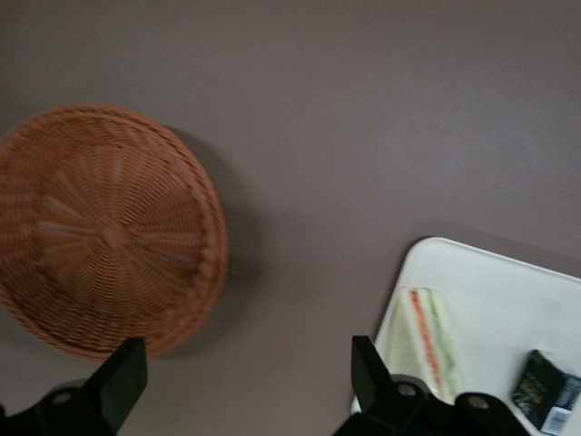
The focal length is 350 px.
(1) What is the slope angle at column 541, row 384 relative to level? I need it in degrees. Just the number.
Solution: 82
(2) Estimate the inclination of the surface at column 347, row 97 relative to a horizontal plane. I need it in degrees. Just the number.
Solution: 0
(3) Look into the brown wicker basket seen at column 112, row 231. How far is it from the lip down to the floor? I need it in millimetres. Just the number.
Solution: 41
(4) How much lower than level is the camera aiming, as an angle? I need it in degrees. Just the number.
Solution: 80
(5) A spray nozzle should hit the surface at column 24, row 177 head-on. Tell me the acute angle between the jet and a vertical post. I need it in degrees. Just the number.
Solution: 54
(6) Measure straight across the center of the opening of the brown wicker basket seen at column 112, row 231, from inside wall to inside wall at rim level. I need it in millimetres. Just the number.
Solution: 271
